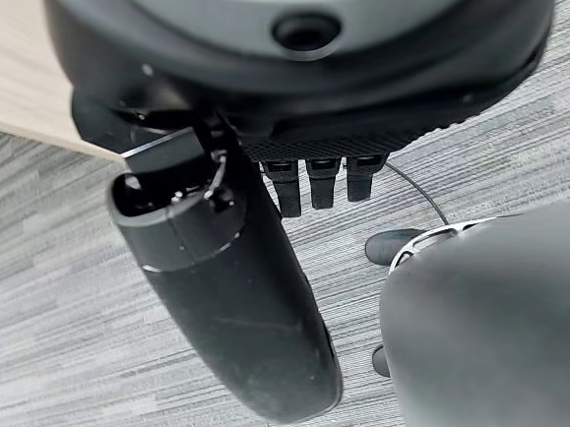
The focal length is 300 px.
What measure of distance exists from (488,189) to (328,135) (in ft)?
1.789

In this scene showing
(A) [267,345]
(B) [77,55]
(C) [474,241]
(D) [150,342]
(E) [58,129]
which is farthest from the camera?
(D) [150,342]

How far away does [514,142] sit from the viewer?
1.622ft

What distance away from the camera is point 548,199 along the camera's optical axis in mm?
475

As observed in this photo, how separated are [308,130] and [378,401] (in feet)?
2.020

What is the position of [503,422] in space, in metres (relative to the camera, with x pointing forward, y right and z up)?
(0.064, 0.049, -0.047)

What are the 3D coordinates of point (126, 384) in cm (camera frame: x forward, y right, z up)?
(68.2, -37.1, -40.0)

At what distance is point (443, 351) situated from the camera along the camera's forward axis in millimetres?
89

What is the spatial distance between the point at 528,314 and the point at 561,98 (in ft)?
1.918

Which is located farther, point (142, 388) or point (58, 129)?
point (142, 388)

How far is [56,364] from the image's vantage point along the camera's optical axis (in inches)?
29.14

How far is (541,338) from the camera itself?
0.241ft

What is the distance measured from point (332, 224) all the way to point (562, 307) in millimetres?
485

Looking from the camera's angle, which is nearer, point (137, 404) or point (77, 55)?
point (77, 55)

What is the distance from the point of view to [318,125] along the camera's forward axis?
63 millimetres

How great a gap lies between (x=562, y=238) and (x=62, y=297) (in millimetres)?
922

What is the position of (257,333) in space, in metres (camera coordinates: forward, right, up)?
(0.073, -0.007, -0.030)

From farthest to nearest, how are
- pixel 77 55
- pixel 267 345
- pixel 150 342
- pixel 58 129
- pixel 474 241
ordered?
pixel 150 342, pixel 58 129, pixel 474 241, pixel 267 345, pixel 77 55

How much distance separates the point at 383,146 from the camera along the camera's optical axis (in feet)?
0.250

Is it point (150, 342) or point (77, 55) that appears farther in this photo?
point (150, 342)

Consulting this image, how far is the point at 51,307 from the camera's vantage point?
743mm

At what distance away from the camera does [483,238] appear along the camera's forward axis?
12.2 centimetres
